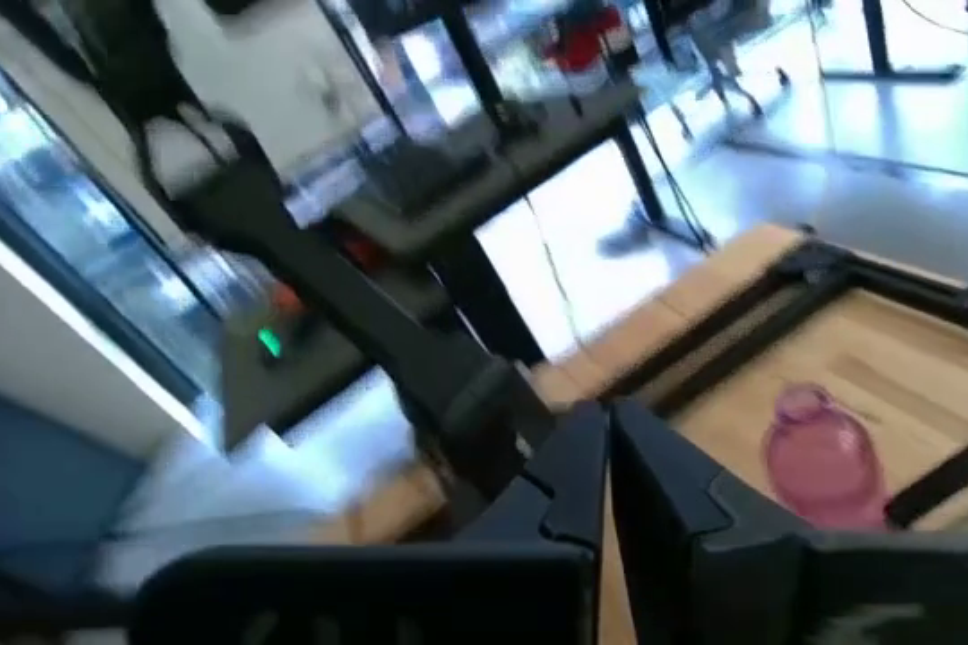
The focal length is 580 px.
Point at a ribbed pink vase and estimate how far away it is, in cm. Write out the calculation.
Pixel: (821, 463)
Endpoints: (768, 470), (873, 450)
Size in pixels = √((873 - 768)² + (470 - 450)²) = 107 px
True size ≈ 5.7 cm
Depth = focal length · true size / size in pixels = 580 · 5.7 / 107 = 30.9 cm
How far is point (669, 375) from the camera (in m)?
0.545
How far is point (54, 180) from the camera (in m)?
2.551
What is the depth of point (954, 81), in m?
2.477
